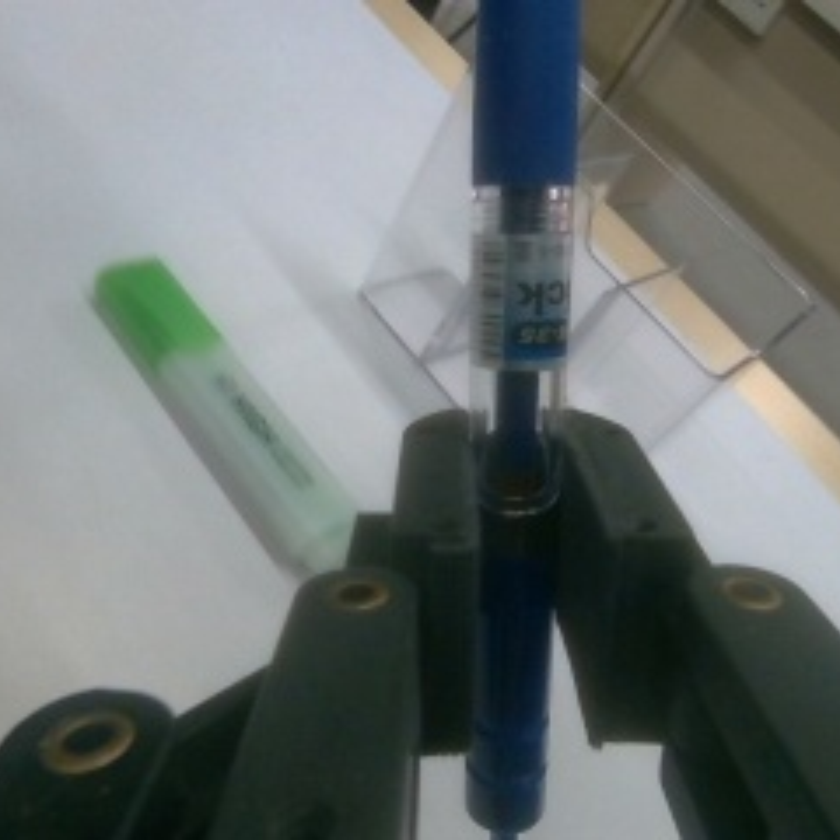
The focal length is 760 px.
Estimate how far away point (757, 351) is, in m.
0.250
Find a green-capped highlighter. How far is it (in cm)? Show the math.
Pixel: (288, 495)
Endpoints: (194, 440), (261, 389)
Apparent size = sqrt((261 - 194)**2 + (440 - 389)**2) = 84 px
Physical size ~ 2.5 cm
Distance from the camera = focal length * physical size / apparent size = 760 * 2.5 / 84 = 22.6 cm
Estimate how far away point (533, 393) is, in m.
0.078
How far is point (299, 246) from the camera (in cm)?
31.3
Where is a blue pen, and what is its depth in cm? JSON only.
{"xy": [498, 771], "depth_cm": 9.0}
